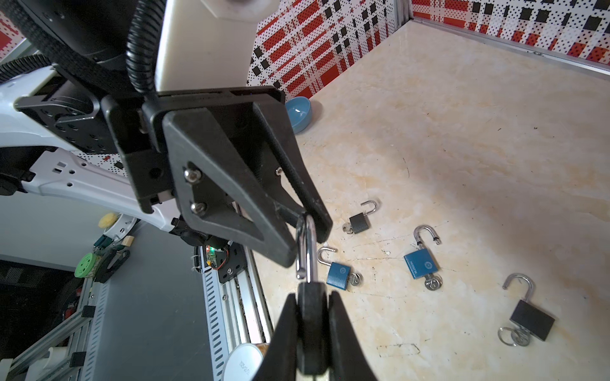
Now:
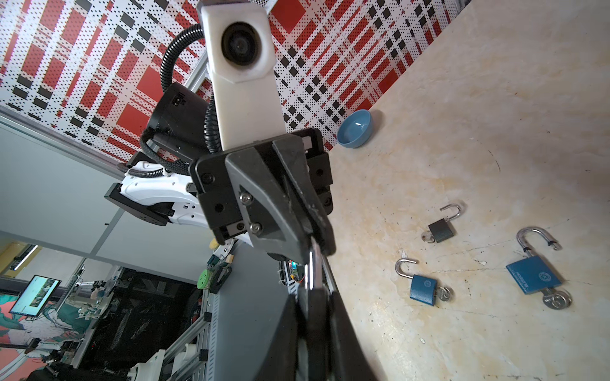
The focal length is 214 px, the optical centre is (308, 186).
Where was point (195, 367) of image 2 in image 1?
[63, 376]
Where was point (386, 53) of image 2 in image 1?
[332, 46]
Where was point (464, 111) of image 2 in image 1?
[390, 120]
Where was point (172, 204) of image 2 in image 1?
[32, 165]
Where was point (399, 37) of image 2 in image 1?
[345, 35]
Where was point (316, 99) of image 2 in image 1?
[257, 73]
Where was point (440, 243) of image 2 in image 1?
[357, 235]
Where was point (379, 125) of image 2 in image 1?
[317, 116]
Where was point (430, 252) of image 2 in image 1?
[348, 242]
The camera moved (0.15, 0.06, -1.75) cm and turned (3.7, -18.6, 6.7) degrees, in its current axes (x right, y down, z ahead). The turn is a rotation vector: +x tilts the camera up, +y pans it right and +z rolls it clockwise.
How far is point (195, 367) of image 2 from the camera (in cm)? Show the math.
In image 1: (63, 376)
Lens distortion: small, but non-square pixels can throw off triangulation
Depth ≈ 66.8 cm
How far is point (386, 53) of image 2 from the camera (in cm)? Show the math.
In image 1: (332, 46)
Lens distortion: small, but non-square pixels can throw off triangulation
Depth ≈ 66.9 cm
